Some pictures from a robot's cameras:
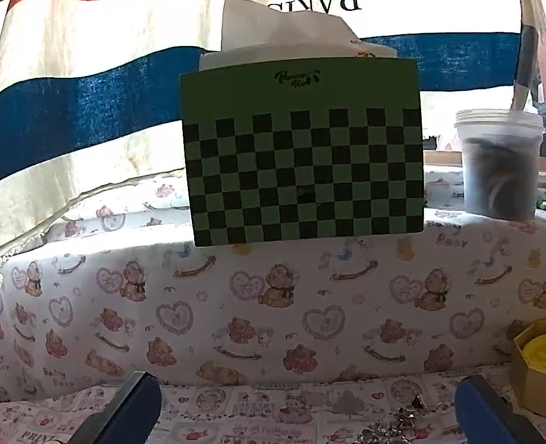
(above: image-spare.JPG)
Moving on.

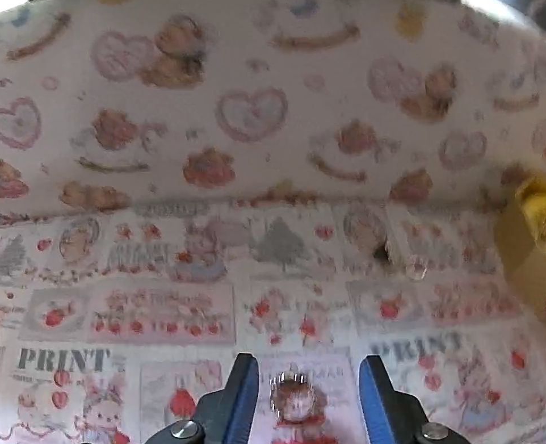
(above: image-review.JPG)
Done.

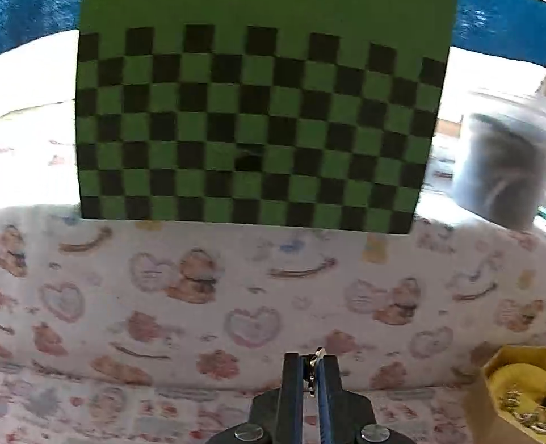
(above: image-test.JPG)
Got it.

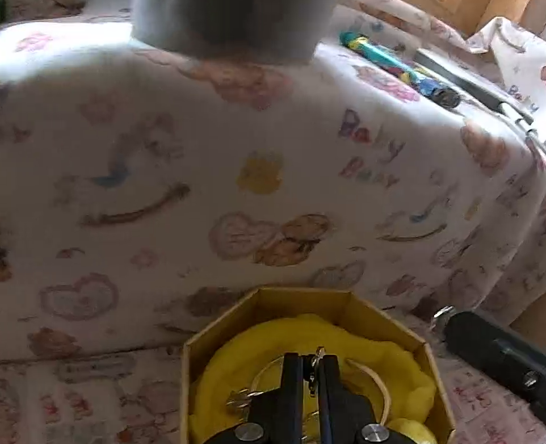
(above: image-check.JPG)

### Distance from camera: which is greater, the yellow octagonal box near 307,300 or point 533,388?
yellow octagonal box near 307,300

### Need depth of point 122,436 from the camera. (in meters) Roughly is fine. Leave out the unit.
0.13

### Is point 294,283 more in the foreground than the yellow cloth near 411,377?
Nope.

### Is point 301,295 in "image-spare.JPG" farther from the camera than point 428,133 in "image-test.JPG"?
Yep.

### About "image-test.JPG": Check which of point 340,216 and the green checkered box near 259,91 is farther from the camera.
point 340,216

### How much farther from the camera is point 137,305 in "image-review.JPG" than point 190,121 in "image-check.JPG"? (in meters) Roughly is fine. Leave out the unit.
0.06

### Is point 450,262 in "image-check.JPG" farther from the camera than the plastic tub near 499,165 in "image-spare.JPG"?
Nope.

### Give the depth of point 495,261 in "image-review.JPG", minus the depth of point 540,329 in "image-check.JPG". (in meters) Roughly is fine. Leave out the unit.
-0.05

